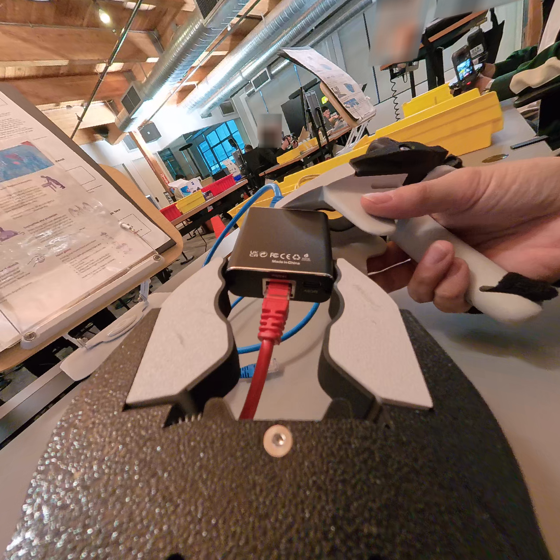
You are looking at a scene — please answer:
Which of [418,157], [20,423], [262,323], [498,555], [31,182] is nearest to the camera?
[498,555]

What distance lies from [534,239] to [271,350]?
0.16 metres

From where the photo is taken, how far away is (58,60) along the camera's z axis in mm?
3249

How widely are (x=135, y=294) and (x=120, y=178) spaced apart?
118.26 inches

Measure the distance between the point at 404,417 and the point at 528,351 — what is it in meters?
0.17

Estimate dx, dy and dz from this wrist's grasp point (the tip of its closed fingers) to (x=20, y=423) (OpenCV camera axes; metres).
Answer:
(-0.382, 0.221, 0.203)

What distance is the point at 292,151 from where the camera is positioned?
10.666 feet

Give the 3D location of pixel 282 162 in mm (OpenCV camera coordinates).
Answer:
(35, -1654, 3318)

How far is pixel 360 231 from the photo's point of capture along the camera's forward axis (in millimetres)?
189

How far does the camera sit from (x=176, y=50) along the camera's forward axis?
3612 mm

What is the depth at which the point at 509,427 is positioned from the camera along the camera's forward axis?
12.8cm

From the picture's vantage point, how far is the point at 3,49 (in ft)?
9.41

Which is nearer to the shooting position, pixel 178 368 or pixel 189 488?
pixel 189 488

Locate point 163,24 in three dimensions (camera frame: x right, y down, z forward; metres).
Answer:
(-2.008, -4.389, 4.038)

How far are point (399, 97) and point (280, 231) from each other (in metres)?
6.29

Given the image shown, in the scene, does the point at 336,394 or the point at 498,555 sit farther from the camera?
the point at 336,394

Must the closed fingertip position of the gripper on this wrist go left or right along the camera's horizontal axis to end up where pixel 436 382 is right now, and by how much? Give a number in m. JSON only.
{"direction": "right", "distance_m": 0.043}

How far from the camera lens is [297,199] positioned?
14.9 centimetres

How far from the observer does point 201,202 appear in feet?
6.77

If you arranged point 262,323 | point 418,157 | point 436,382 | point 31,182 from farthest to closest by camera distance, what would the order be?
point 31,182
point 418,157
point 262,323
point 436,382

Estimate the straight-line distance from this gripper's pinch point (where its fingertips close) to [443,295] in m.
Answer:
0.10

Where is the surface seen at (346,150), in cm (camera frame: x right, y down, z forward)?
(33.8, -65.5, 118.7)

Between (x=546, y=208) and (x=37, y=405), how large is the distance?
2.050 ft

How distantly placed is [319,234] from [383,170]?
0.07 m

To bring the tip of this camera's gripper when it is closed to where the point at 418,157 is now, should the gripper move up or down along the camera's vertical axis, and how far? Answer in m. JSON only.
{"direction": "up", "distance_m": 0.069}

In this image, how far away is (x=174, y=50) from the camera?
363.1 cm

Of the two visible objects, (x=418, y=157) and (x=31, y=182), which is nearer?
(x=418, y=157)
